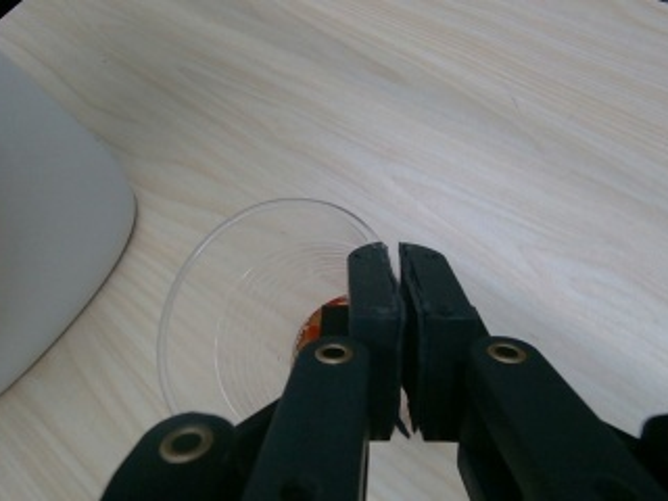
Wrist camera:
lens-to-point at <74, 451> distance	22.0 cm
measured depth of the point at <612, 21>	24.7 cm
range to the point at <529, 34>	25.7 cm
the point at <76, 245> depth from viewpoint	22.9 cm
